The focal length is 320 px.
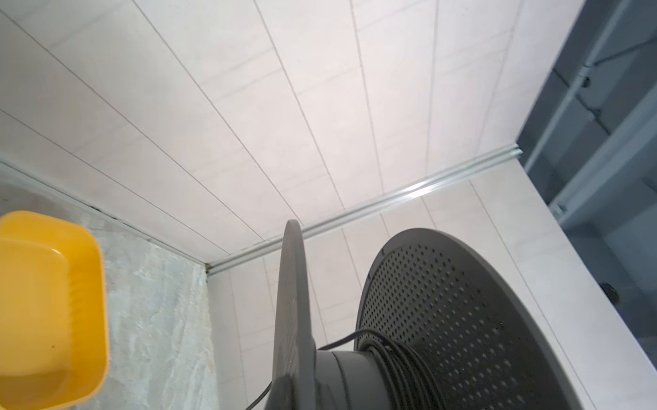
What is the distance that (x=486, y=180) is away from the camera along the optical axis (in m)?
0.932

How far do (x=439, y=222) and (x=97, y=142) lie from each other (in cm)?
82.1

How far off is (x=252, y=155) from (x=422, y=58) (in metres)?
0.357

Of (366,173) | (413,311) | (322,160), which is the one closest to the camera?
(413,311)

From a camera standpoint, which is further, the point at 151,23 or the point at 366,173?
the point at 366,173

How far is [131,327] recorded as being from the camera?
58.5cm

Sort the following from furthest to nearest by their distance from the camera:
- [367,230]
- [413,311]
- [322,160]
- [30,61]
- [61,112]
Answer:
1. [367,230]
2. [322,160]
3. [61,112]
4. [30,61]
5. [413,311]

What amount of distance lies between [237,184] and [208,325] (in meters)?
0.407

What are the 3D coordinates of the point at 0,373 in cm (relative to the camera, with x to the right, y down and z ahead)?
(-41.6, 20.0, 35.1)

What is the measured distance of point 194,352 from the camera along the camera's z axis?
74.9cm

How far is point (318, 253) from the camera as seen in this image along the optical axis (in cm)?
95.5

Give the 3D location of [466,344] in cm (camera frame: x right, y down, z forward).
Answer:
(4.5, 4.4, 11.0)

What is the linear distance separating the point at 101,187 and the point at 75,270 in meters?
0.169

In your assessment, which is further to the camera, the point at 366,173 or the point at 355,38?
the point at 366,173

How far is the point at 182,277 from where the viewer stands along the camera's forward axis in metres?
0.808

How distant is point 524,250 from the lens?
0.838 m

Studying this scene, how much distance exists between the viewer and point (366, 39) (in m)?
0.508

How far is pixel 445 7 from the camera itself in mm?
506

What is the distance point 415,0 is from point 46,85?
533mm

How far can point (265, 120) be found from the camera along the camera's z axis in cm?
58.1

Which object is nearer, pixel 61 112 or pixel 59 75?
pixel 59 75

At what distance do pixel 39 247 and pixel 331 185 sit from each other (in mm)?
605

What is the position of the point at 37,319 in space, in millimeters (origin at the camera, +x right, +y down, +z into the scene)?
(-428, 157, 415)
